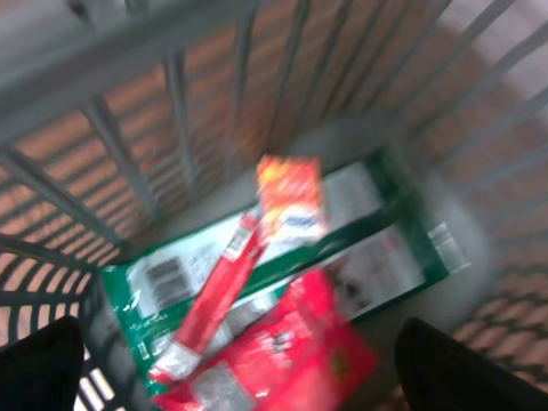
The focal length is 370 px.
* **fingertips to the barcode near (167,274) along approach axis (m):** 0.196
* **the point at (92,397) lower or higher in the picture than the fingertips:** lower
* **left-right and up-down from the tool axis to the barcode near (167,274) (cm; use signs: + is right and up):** (-6.1, -12.5)
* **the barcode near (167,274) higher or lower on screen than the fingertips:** higher
